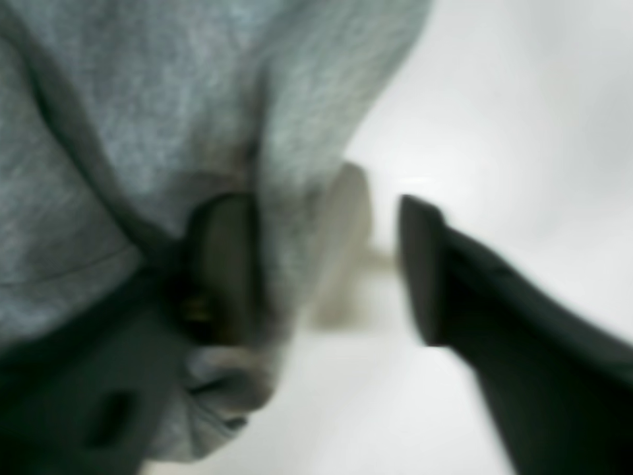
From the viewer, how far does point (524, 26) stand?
11.9cm

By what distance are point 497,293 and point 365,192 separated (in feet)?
0.238

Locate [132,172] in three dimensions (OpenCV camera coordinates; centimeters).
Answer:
(-4.9, -1.7, 9.8)

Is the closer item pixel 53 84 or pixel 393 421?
pixel 53 84

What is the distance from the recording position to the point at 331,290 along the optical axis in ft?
0.486

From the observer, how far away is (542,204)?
0.142 metres

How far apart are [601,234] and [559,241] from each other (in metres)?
0.019

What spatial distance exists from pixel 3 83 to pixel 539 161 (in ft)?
0.550

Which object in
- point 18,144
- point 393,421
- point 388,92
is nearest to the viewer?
point 18,144

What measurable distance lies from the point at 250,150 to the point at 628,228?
160 mm

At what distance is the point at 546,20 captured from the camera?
0.391ft

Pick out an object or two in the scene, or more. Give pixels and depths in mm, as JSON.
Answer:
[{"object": "t-shirt", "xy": [68, 132], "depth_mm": 95}]

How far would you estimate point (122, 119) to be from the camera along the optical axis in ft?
0.310

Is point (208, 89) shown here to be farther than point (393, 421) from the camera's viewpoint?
No

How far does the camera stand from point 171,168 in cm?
9.8

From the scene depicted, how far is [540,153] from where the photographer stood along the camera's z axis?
135mm

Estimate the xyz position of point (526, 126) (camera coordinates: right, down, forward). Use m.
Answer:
(0.078, -0.041, 0.131)

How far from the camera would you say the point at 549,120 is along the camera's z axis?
13.1cm
